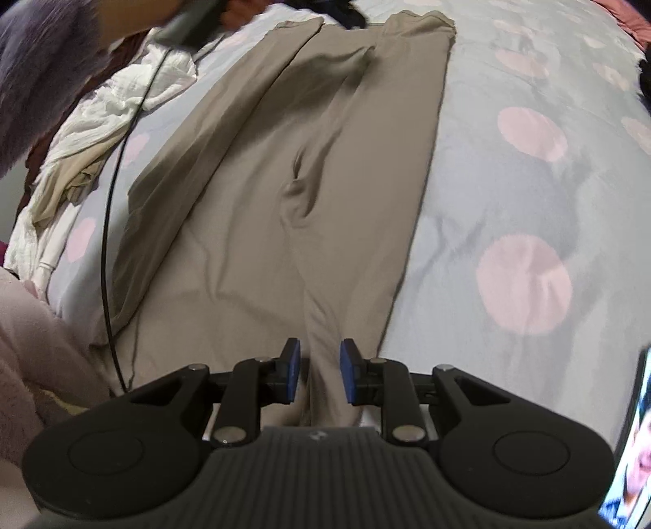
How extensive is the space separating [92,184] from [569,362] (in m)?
0.592

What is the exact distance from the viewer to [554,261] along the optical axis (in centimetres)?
16.0

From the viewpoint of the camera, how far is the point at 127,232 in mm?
263

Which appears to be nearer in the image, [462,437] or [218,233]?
[462,437]

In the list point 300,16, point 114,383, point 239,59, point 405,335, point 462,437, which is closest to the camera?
point 462,437

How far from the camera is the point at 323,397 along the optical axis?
16.9 centimetres

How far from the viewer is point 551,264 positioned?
0.525ft

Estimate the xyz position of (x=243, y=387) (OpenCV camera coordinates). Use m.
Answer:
(-0.021, 0.030, 0.076)

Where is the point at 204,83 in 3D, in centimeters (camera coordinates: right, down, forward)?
(-17.9, -29.4, 37.8)

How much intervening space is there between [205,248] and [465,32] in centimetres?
44.1

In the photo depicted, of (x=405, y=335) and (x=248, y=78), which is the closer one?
(x=405, y=335)

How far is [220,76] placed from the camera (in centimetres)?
37.3

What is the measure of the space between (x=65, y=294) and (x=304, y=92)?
37.9cm

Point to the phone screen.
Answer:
[634, 447]

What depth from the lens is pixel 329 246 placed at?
0.206 meters

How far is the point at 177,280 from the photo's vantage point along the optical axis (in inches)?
9.08

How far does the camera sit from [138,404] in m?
0.059

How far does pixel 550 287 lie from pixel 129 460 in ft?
0.716
